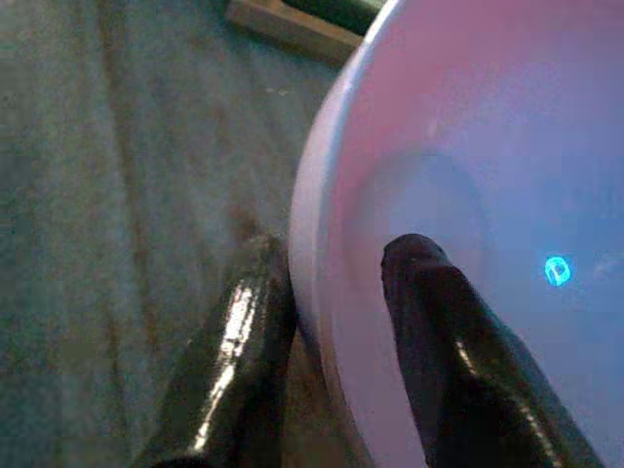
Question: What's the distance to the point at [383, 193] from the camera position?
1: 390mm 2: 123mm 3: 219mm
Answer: 2: 123mm

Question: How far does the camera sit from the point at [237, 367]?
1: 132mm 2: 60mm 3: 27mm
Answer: 2: 60mm

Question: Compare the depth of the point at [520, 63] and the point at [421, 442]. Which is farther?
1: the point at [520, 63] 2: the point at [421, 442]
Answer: 1: the point at [520, 63]

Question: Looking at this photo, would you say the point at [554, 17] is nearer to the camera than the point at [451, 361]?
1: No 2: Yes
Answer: 1: No

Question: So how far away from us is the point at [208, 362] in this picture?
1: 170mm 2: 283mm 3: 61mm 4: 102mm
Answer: 3: 61mm

